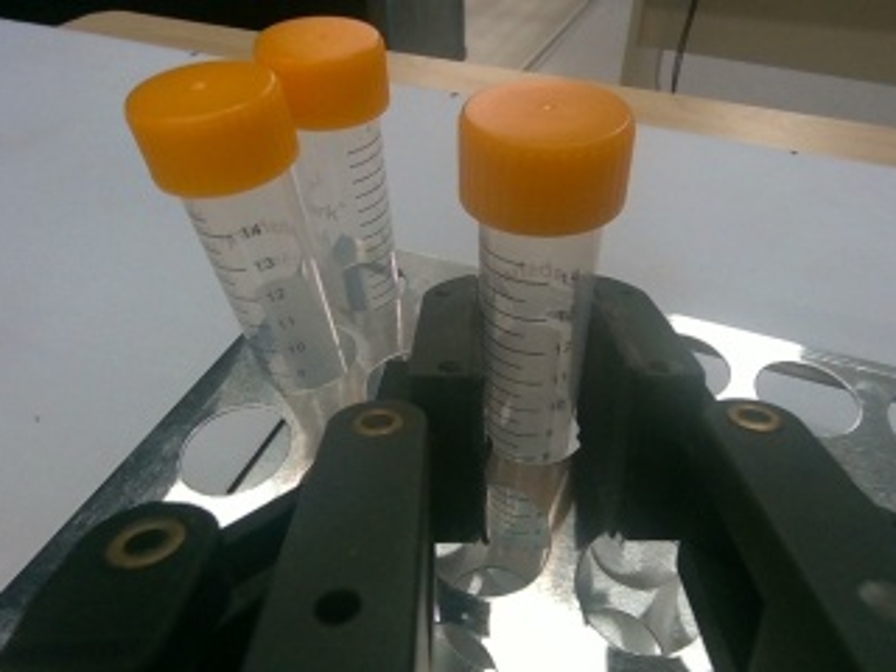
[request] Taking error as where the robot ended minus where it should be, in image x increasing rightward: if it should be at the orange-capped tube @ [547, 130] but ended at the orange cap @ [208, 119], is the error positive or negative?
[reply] negative
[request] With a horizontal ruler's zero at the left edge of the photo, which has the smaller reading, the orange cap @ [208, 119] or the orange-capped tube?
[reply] the orange cap
